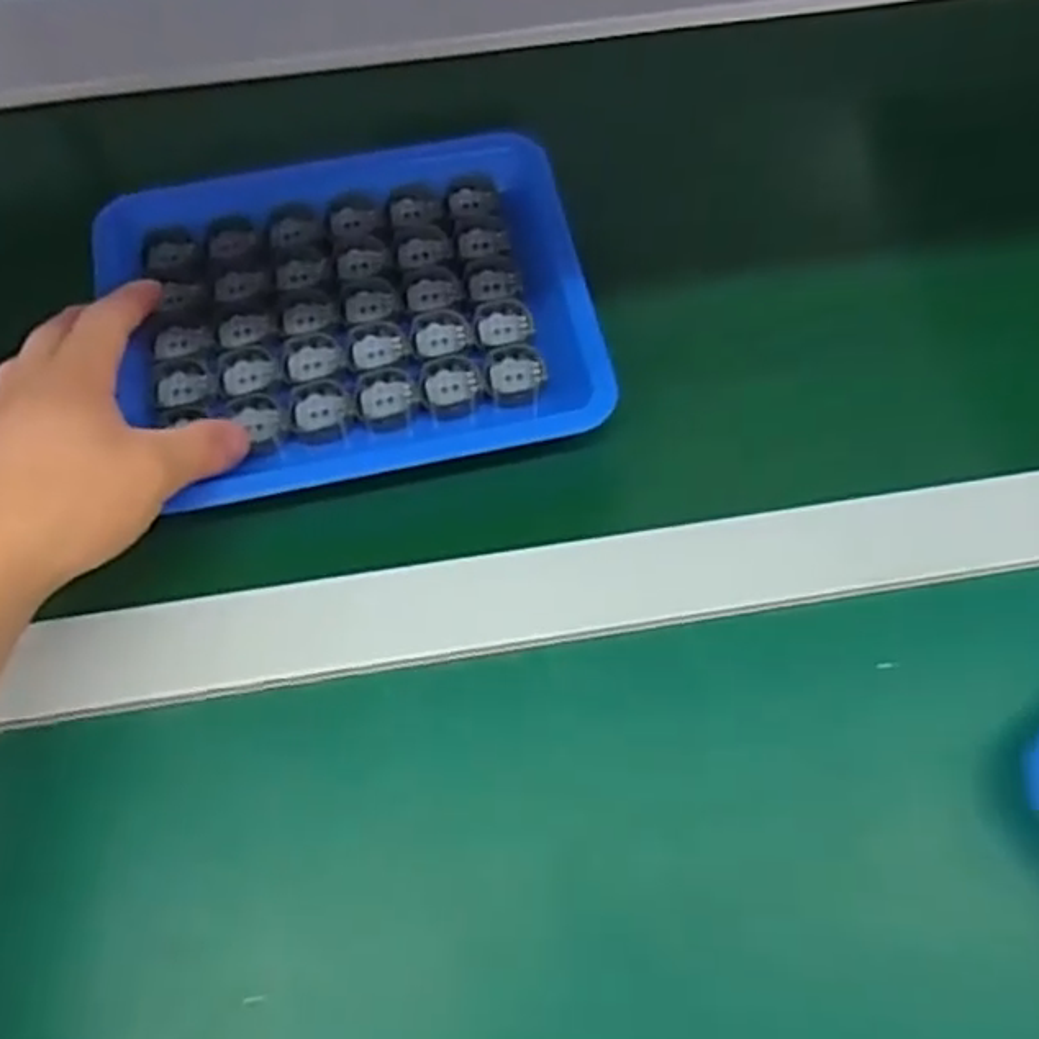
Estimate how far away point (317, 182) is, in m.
0.438
